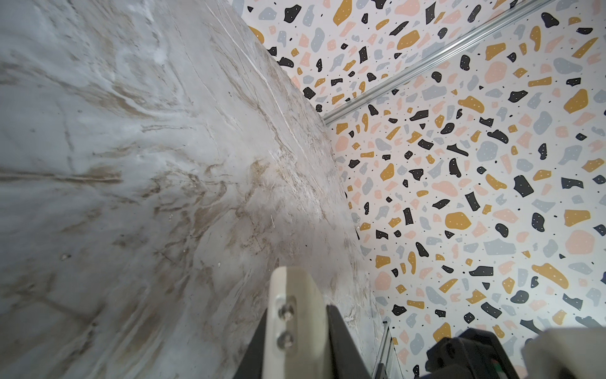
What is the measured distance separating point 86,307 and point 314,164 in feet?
1.558

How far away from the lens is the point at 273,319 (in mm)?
67

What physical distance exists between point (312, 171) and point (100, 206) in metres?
0.414

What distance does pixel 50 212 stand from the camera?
0.115m

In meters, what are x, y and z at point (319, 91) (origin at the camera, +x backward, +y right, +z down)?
(-0.730, 0.069, -0.346)

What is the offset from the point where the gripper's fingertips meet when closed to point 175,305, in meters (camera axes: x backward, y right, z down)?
(-0.062, -0.090, 0.022)

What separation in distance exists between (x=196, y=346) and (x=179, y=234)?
0.081 meters

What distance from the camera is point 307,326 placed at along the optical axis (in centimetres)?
6.5

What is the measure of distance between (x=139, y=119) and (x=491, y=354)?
28.9cm

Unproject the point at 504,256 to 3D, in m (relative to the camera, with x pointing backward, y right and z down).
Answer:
(-0.609, 0.591, 0.154)

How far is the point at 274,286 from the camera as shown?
0.074 metres

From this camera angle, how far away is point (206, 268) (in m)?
0.186

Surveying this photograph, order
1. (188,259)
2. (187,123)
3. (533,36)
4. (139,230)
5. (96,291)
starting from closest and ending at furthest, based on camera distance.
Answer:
(96,291) → (139,230) → (188,259) → (187,123) → (533,36)

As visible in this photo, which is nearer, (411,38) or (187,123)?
(187,123)

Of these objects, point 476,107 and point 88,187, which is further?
point 476,107

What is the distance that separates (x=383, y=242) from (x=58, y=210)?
0.774 m

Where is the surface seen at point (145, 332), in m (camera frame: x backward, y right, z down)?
(-0.135, -0.098, 0.079)

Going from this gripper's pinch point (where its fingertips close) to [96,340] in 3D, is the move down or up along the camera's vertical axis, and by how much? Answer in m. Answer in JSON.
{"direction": "down", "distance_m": 0.021}

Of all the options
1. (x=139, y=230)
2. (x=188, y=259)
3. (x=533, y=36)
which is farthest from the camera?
(x=533, y=36)

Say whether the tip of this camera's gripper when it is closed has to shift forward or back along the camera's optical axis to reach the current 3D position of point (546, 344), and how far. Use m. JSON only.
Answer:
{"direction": "back", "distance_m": 0.019}

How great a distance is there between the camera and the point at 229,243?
21.8 cm

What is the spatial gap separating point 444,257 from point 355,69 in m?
0.626

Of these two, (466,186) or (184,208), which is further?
(466,186)

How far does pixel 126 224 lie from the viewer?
14.4cm

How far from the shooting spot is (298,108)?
0.576 m

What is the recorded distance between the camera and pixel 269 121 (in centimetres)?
38.6

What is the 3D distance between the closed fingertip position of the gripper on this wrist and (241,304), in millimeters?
134
